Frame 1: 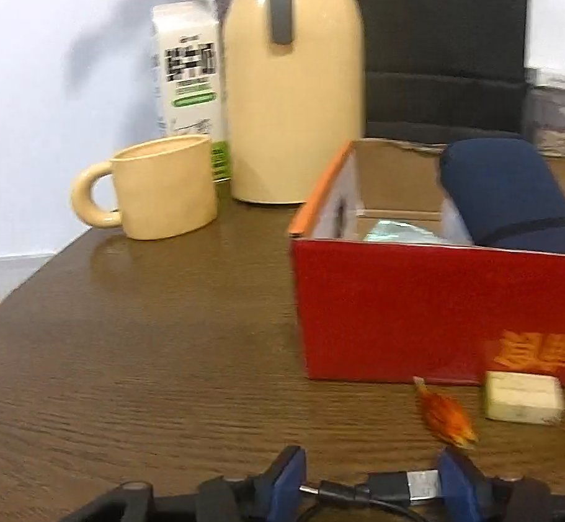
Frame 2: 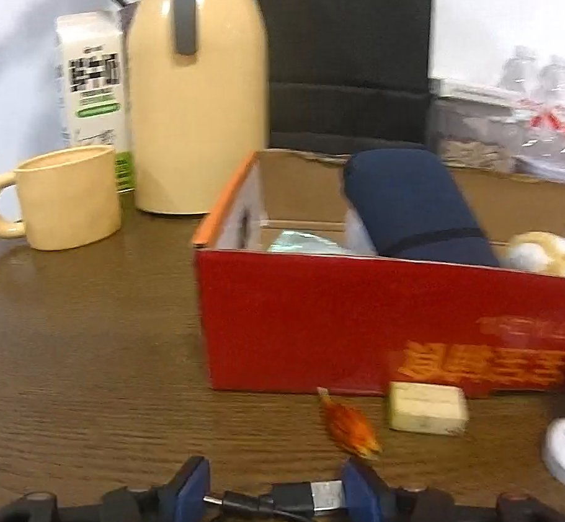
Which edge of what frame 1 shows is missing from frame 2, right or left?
left
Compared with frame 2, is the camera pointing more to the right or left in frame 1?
left
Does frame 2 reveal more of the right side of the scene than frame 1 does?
yes
